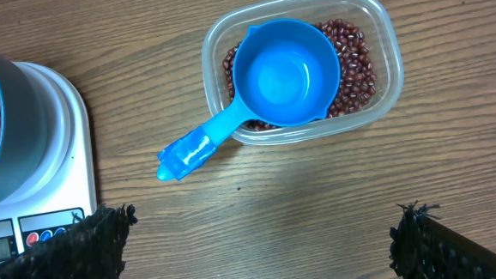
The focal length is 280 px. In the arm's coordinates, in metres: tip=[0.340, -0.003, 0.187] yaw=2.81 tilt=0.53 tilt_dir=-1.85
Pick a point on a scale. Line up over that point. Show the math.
Scale: at (54, 198)
Going straight down, the gripper lands at: (270, 176)
Gap right in the picture ≈ -0.217 m
Gap up in the picture ≈ -0.024 m
Picture right, in the arm's axes = (cos(yaw), sin(yaw)) = (cos(2.81), sin(2.81)) = (-0.946, 0.326)
Picture up, in the arm's axes = (-sin(yaw), cos(yaw)) = (-0.326, -0.946)
Move = gap right × picture right + gap up × picture up = -0.217 × (-0.946, 0.326) + (-0.024) × (-0.326, -0.946) = (0.213, -0.048) m
New position = tip + move = (0.340, -0.003) + (0.213, -0.048) = (0.553, -0.051) m
Distance to move = √(0.213² + (-0.048)²) = 0.218 m
Lined up already (within 0.02 m)? 0.218 ≥ 0.02, so no
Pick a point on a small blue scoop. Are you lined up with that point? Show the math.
Small blue scoop: at (287, 63)
Going straight down, the gripper lands at: (270, 176)
Gap right in the picture ≈ 0.015 m
Gap up in the picture ≈ 0.109 m
Picture right, in the arm's axes = (cos(yaw), sin(yaw)) = (cos(2.81), sin(2.81)) = (-0.946, 0.326)
Picture up, in the arm's axes = (-sin(yaw), cos(yaw)) = (-0.326, -0.946)
Move = gap right × picture right + gap up × picture up = 0.015 × (-0.946, 0.326) + 0.109 × (-0.326, -0.946) = (-0.050, -0.098) m
New position = tip + move = (0.340, -0.003) + (-0.050, -0.098) = (0.290, -0.101) m
Distance to move = √((-0.050)² + (-0.098)²) = 0.110 m
Lined up (within 0.02 m)? 0.110 ≥ 0.02, so no
